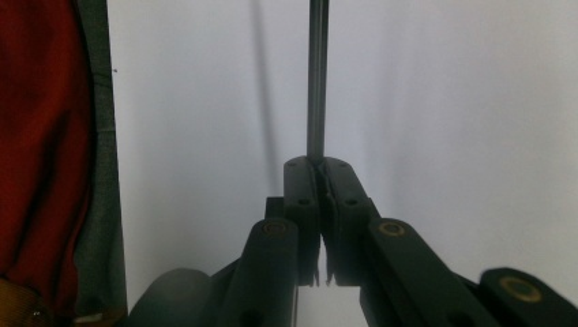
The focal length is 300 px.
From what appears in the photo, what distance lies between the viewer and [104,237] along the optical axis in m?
0.242

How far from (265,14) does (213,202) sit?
0.384 feet

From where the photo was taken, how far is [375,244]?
0.210 feet

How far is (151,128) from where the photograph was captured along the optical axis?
17.8 centimetres

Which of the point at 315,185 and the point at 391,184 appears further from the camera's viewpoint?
the point at 391,184

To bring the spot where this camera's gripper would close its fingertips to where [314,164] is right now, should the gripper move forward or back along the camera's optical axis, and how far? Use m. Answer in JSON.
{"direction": "back", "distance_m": 0.017}

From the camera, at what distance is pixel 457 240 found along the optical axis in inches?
7.02

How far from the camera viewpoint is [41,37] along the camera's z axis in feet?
0.735

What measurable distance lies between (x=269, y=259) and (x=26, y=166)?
0.223 m

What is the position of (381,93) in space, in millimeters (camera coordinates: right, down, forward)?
(56, -42, 177)

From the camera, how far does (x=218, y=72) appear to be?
0.177m

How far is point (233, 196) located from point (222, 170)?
1.7 centimetres

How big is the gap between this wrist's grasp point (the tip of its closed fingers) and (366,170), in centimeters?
7.6

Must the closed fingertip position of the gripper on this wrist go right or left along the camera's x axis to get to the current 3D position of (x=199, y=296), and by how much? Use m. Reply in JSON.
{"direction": "left", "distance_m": 0.025}

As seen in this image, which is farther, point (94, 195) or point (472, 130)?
point (94, 195)

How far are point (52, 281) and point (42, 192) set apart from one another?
3.26 inches

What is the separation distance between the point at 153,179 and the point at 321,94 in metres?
0.134

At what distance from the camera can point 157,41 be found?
0.582 ft

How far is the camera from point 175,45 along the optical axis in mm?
177

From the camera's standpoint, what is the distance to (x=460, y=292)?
50mm

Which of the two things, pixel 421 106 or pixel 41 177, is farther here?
pixel 41 177

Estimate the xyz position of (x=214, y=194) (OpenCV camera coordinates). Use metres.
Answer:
(-0.044, 0.019, 0.178)

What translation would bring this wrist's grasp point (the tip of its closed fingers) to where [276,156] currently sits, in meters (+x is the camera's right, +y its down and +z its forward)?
(-0.016, -0.011, 0.066)

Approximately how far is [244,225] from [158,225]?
52mm

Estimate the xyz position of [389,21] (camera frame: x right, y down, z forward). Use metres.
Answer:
(0.060, -0.085, 0.176)

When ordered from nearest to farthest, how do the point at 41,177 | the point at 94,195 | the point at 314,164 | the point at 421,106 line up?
the point at 314,164 < the point at 421,106 < the point at 41,177 < the point at 94,195

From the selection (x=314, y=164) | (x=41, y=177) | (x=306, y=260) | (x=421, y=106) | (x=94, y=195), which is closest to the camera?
(x=306, y=260)
